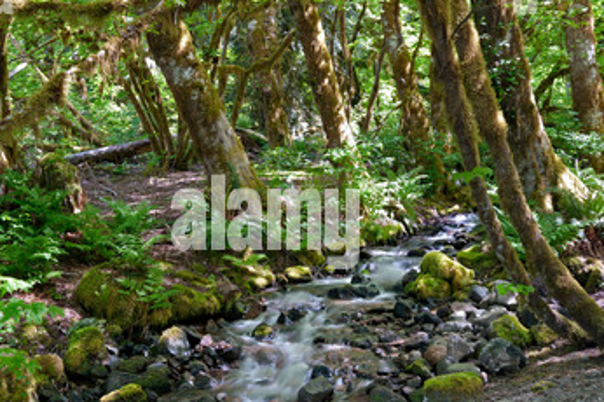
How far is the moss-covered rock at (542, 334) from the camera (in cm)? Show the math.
Opposite edges: (530, 334), (557, 335)
Real size ≈ 28.8 cm
Size in pixels = √((557 - 530)² + (335 - 334)²) = 27 px
Focal length ≈ 480 px
Depth = focal length · real size / size in pixels = 480 · 28.8 / 27 = 512.0 cm
